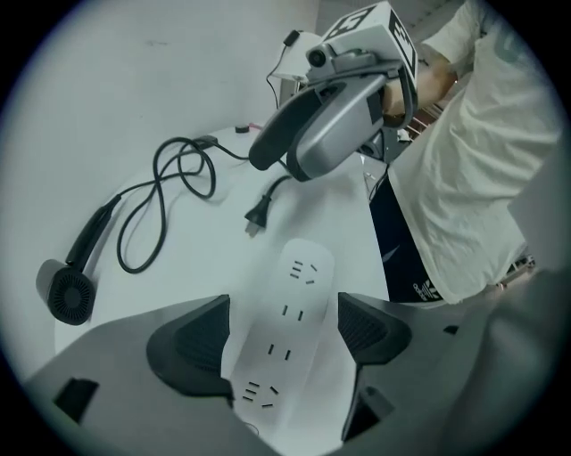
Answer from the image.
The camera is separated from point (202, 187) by 19.5 centimeters.
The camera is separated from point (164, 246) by 13.2 centimeters.
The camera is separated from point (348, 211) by 19.0 centimeters.
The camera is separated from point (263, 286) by 12.0 centimeters.
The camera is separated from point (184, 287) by 11.3 centimeters.
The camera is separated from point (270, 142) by 12.8 centimeters.
